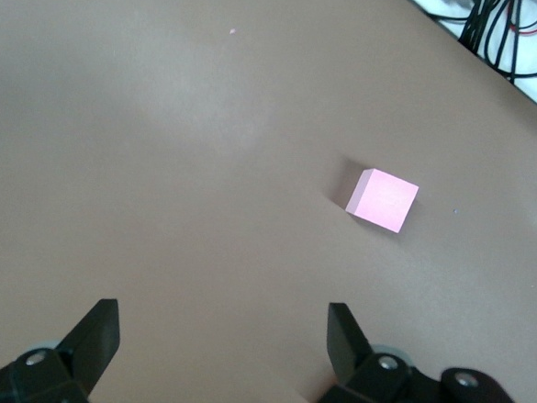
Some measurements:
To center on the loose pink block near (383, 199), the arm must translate right.
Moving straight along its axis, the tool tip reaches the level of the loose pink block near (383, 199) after 0.278 meters.
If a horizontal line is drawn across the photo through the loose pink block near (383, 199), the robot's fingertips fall below it.
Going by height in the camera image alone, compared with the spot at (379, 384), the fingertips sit higher.
